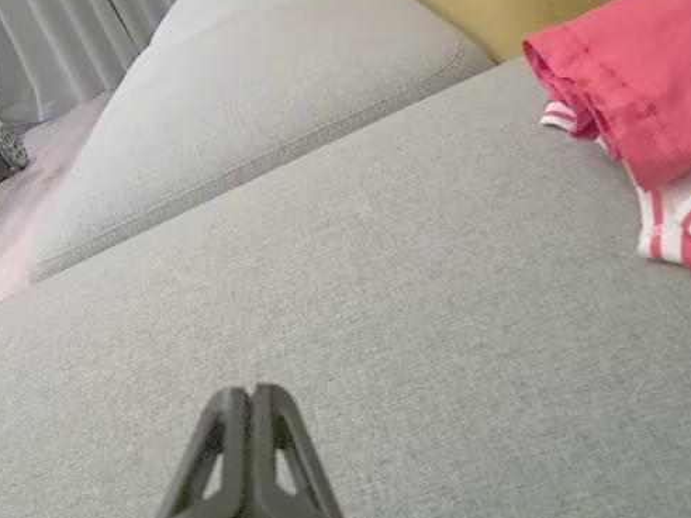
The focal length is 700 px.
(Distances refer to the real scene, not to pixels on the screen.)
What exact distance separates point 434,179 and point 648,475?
0.672ft

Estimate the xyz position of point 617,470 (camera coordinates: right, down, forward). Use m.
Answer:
(0.077, 0.061, 0.209)

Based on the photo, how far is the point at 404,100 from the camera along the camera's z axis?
676mm

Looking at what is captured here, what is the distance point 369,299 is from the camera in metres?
0.311

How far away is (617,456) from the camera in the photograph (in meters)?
0.212

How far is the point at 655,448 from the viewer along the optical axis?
211 mm

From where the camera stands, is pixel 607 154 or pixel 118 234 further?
pixel 118 234

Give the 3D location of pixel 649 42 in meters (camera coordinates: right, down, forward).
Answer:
(0.130, -0.093, 0.325)

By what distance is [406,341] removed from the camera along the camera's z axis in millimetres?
281

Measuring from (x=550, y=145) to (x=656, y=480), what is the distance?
7.90 inches

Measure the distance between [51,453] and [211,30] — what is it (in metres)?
0.981

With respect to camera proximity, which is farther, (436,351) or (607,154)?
(607,154)

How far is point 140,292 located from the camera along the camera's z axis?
41.2 centimetres

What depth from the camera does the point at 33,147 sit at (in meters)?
3.181

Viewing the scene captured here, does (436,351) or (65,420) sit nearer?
(436,351)

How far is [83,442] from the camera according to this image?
303 mm

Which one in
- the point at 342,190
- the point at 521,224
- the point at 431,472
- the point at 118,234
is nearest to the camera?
the point at 431,472

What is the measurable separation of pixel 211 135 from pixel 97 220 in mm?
151

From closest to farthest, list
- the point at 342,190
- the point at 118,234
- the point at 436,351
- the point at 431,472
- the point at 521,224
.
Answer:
1. the point at 431,472
2. the point at 436,351
3. the point at 521,224
4. the point at 342,190
5. the point at 118,234

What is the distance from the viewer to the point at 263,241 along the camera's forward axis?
401 millimetres

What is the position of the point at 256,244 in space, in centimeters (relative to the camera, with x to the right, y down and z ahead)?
(-5.1, -0.8, 40.1)

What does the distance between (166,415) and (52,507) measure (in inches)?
2.43

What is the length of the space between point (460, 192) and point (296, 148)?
1.166 feet
